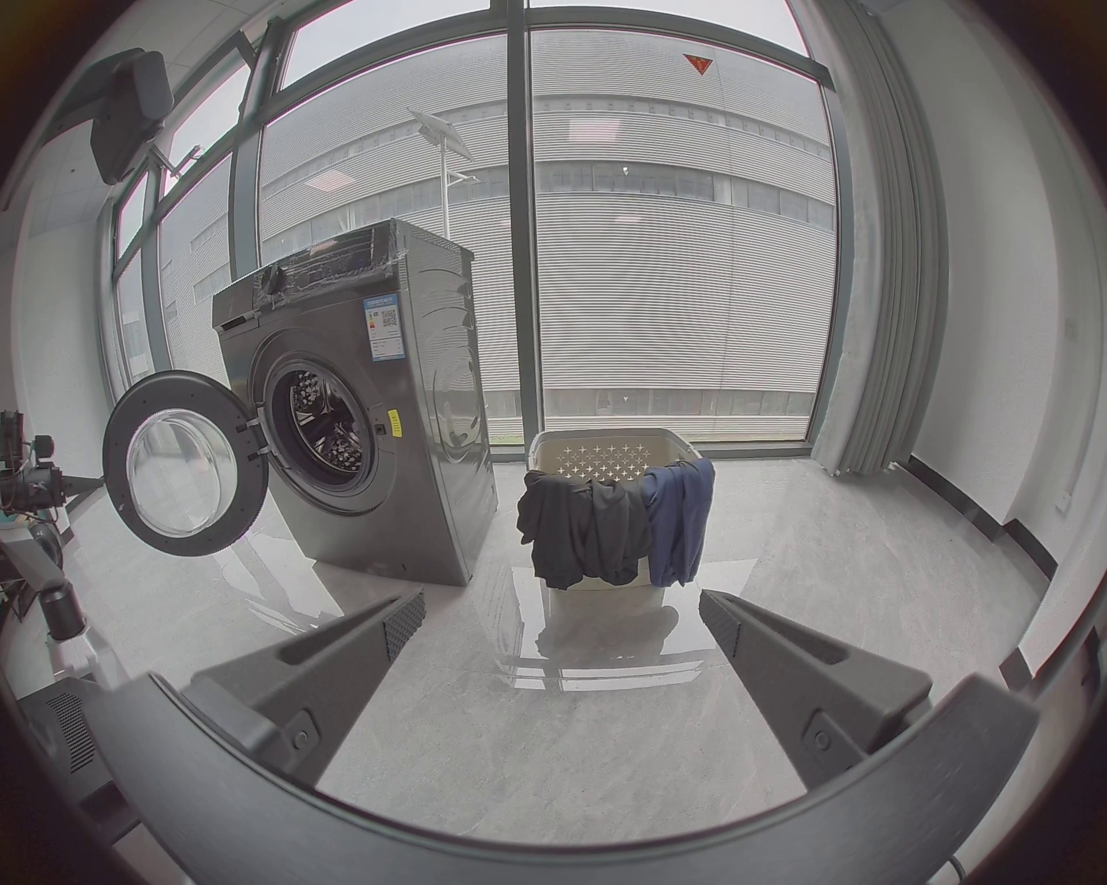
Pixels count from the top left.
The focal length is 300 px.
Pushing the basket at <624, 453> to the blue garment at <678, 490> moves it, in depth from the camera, closer
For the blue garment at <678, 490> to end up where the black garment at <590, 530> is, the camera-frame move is 17.1 cm left, 7.8 cm down and 1.3 cm forward.
